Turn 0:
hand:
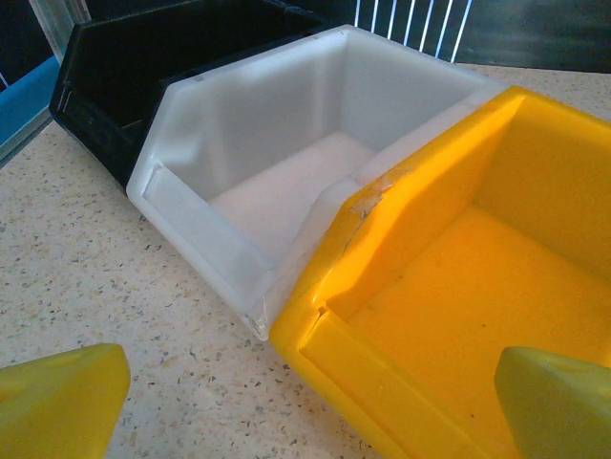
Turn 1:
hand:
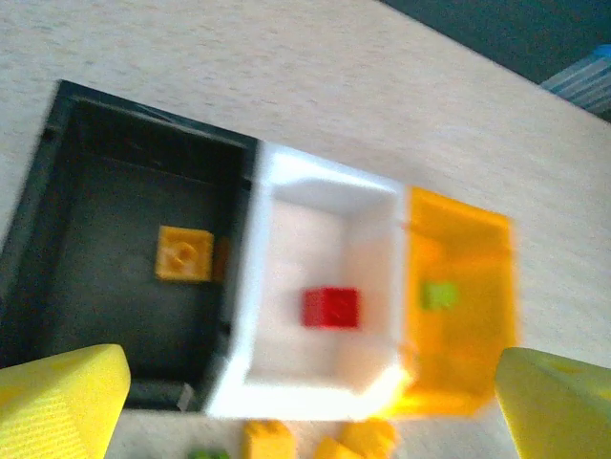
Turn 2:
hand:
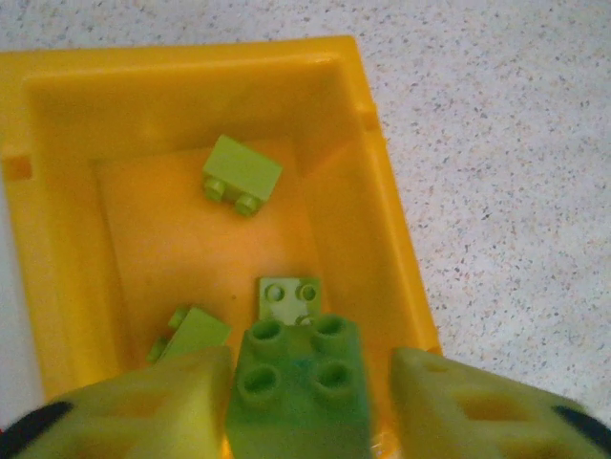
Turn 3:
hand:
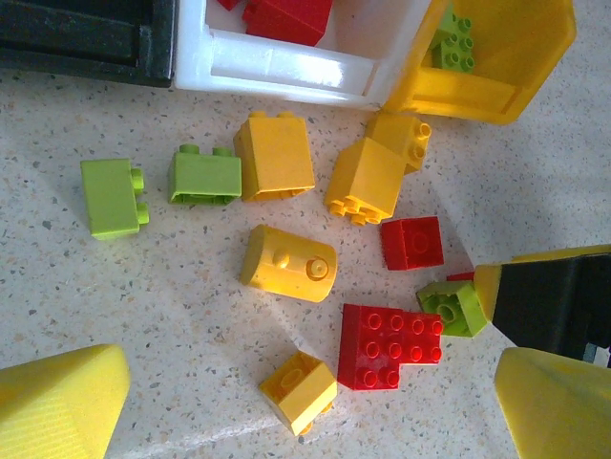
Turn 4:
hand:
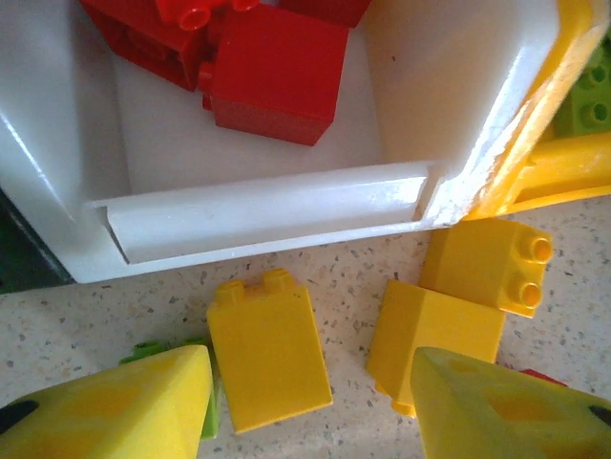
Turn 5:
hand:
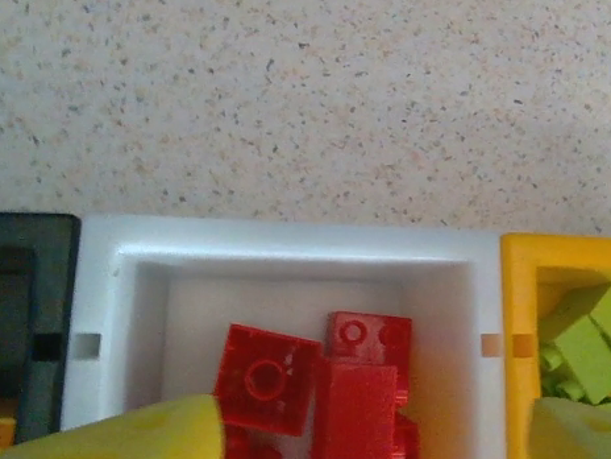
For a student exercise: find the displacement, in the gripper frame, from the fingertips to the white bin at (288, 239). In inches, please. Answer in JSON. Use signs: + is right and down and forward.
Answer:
{"right_in": -1.0, "down_in": -0.2, "forward_in": 2.4}
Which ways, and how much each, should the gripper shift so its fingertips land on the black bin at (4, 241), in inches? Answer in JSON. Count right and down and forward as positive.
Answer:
{"right_in": -3.8, "down_in": -0.4, "forward_in": 1.8}
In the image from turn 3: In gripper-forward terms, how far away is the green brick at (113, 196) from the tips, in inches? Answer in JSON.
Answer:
{"result_in": 3.0}
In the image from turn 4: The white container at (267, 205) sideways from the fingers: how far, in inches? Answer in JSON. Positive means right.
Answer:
{"right_in": -0.5}
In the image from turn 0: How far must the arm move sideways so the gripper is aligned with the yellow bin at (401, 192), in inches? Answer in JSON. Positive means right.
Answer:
{"right_in": 1.4}
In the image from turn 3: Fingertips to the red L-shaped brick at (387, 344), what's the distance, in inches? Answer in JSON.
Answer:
{"result_in": 5.5}
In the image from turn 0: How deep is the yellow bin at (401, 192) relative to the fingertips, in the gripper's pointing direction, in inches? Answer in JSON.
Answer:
{"result_in": 2.7}
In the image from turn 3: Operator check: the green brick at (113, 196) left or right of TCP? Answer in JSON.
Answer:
{"result": "left"}
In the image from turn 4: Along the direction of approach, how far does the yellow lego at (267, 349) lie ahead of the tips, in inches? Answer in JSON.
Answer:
{"result_in": 0.6}
